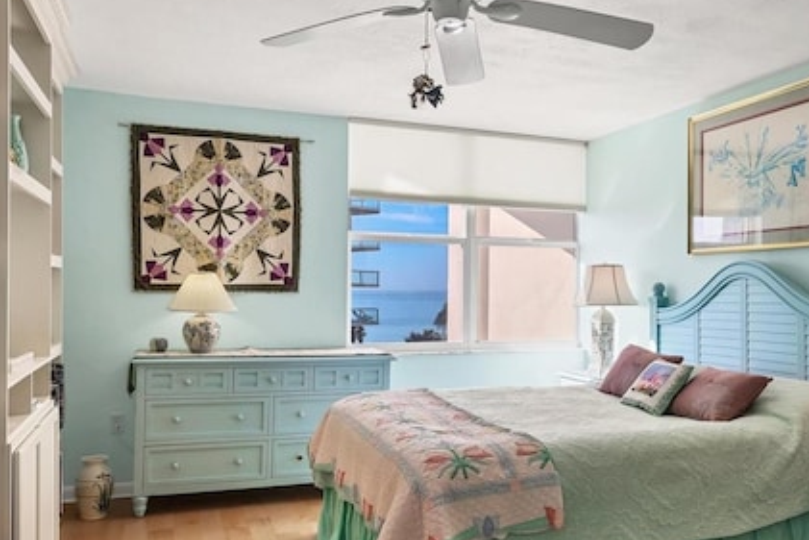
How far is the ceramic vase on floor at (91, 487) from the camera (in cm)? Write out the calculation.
Edge pixels: (94, 454), (94, 520)
True span ≈ 36.0 cm
Span in the image = 520 − 454 = 66 px
Focal length ≈ 770 px
Depth = focal length × true span ÷ span in the image = 770 × 36.0 ÷ 66 = 420.0 cm
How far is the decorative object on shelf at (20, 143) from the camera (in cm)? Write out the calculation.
Edge pixels: (14, 113), (25, 172)
True span ≈ 21.2 cm
Span in the image = √((25 − 14)² + (172 − 113)²) = 60 px
Depth = focal length × true span ÷ span in the image = 770 × 21.2 ÷ 60 = 272.1 cm
